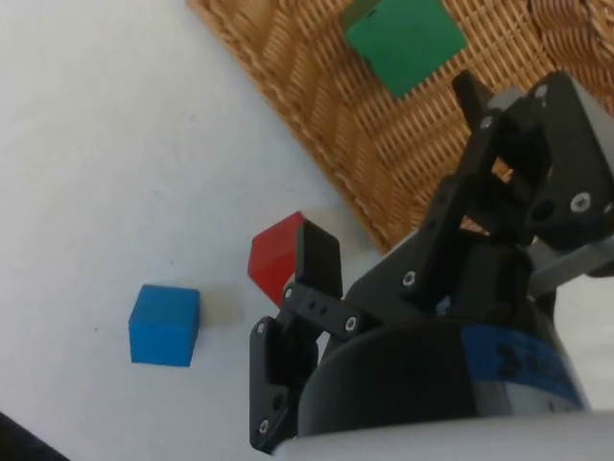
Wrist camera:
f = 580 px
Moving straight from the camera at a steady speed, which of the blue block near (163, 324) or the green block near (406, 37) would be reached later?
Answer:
the blue block
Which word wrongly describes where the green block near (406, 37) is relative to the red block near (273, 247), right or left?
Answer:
left
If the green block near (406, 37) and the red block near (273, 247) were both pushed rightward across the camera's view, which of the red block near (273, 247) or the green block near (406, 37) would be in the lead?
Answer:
the green block
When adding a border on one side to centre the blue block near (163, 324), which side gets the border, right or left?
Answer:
left
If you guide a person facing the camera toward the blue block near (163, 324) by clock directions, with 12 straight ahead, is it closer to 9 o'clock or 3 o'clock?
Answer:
3 o'clock
